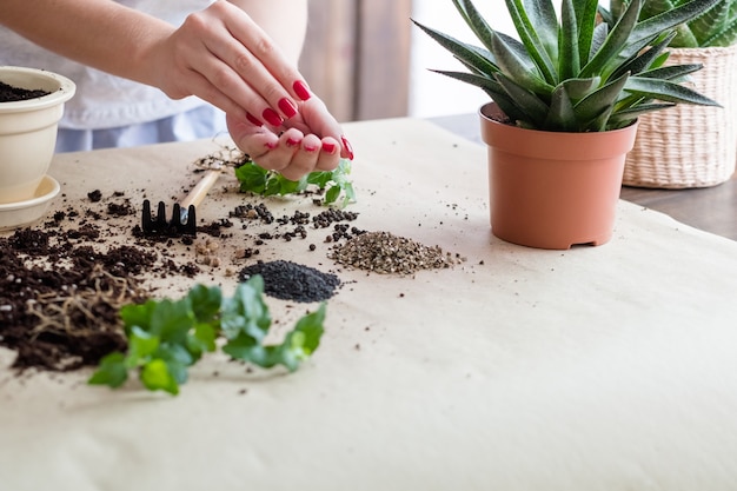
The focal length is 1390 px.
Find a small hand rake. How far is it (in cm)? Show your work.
Pixel: (179, 211)
Opposite edges: (145, 234), (219, 176)
Size in pixels = √((219 - 145)² + (234 - 176)²) = 94 px
Physical size ≈ 8.7 cm
Distance = focal length · physical size / size in pixels = 1390 · 8.7 / 94 = 128.6 cm
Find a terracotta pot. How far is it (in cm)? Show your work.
Pixel: (553, 183)
Opposite edges: (489, 168), (618, 196)
Size in pixels = √((618 - 489)² + (196 - 168)²) = 132 px
Physical size ≈ 11.9 cm
Distance = focal length · physical size / size in pixels = 1390 · 11.9 / 132 = 125.3 cm
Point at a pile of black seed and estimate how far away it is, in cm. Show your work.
Pixel: (293, 280)
Opposite edges: (240, 271), (334, 289)
Size in pixels = √((334 - 240)² + (289 - 271)²) = 96 px
Physical size ≈ 8.0 cm
Distance = focal length · physical size / size in pixels = 1390 · 8.0 / 96 = 115.8 cm
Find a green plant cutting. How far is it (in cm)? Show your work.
Pixel: (201, 334)
Opposite edges: (100, 360), (324, 318)
Size in pixels = √((324 - 100)² + (360 - 318)²) = 228 px
Physical size ≈ 16.7 cm
Distance = focal length · physical size / size in pixels = 1390 · 16.7 / 228 = 101.8 cm
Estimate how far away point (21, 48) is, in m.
1.602
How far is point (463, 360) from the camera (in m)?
1.054
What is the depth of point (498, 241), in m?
1.278
